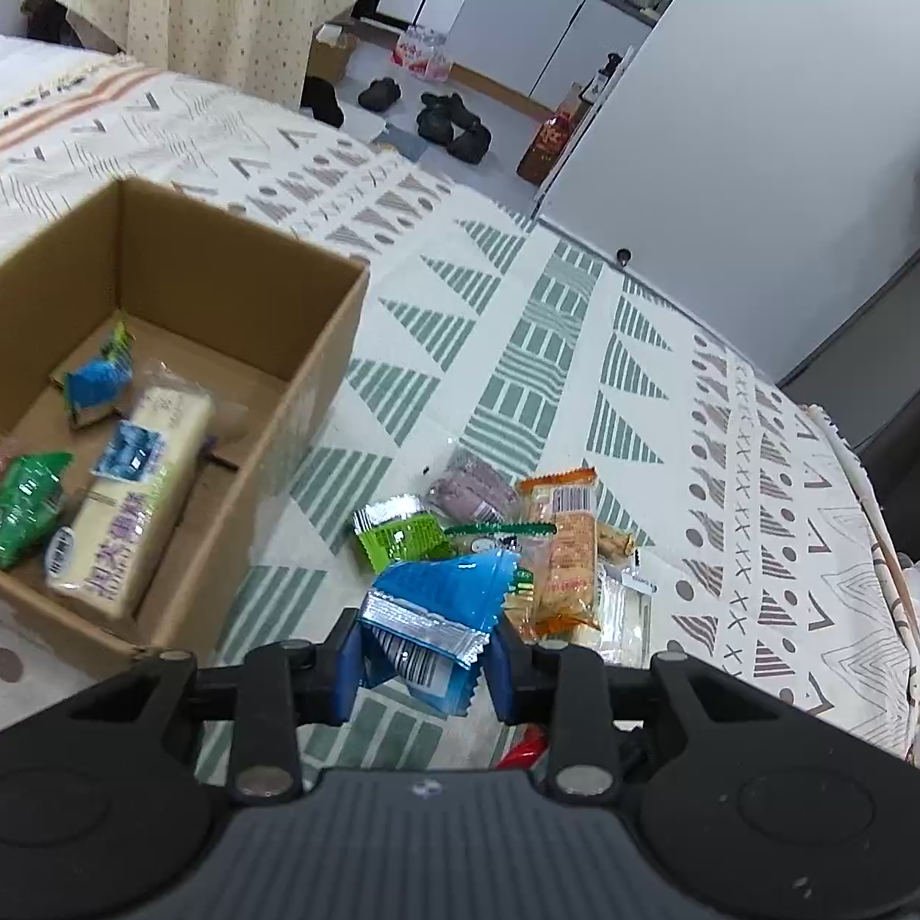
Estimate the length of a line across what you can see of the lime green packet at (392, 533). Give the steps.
True span ~ 4.1 cm
Endpoints: (357, 543), (438, 521)
Apparent span = sqrt((438 - 357)**2 + (543 - 521)**2) = 84 px
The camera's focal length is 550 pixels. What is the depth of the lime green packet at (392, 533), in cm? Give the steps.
Distance = focal length * true span / apparent span = 550 * 4.1 / 84 = 26.8 cm
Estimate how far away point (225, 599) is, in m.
0.185
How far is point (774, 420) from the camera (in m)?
0.497
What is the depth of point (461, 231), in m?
0.467
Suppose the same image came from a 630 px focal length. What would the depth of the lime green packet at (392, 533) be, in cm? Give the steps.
Distance = focal length * true span / apparent span = 630 * 4.1 / 84 = 30.8 cm
